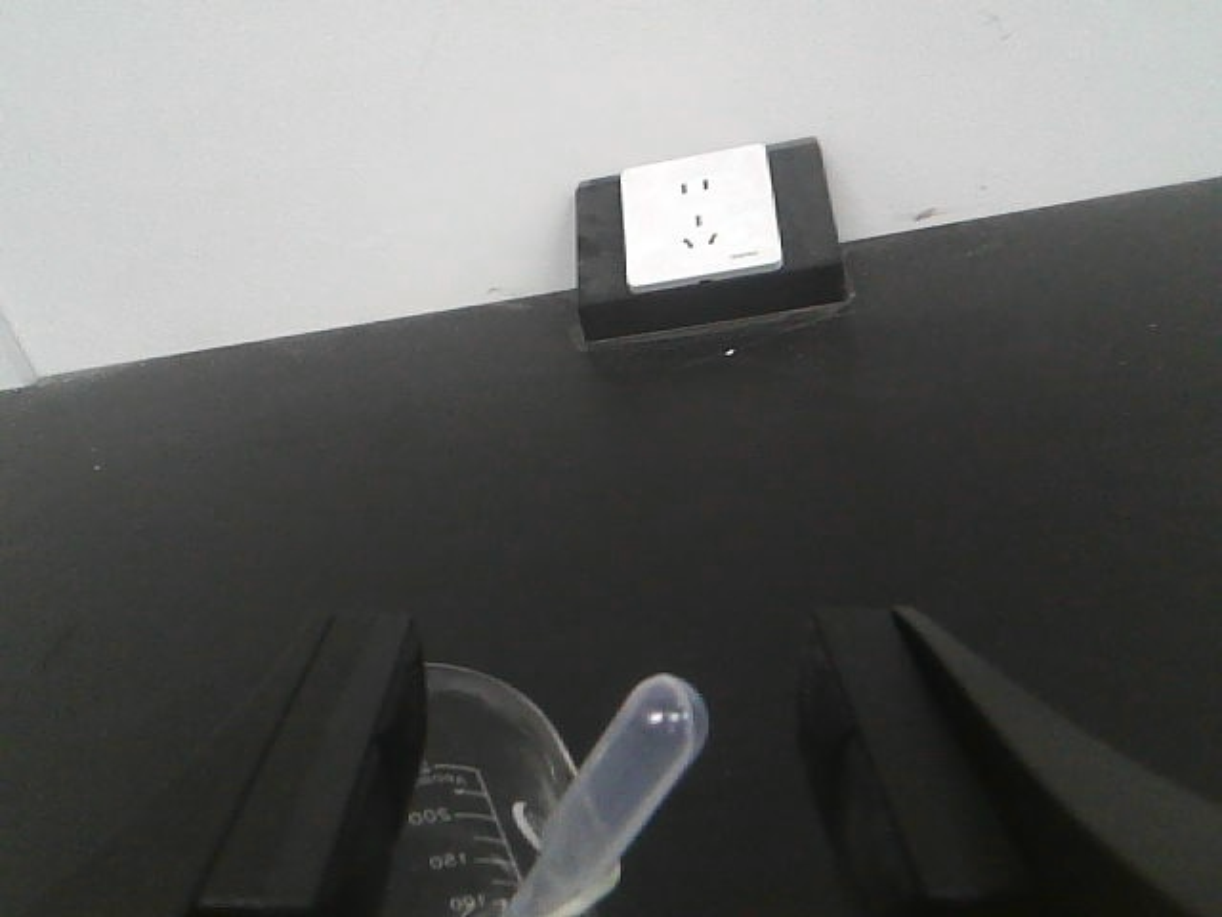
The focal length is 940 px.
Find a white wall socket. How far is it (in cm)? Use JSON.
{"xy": [697, 211], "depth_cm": 54.0}
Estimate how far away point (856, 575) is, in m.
0.33
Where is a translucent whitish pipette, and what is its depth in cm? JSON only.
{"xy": [655, 734], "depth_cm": 12.6}
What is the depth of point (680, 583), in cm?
34.8
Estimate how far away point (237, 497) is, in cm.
49.7
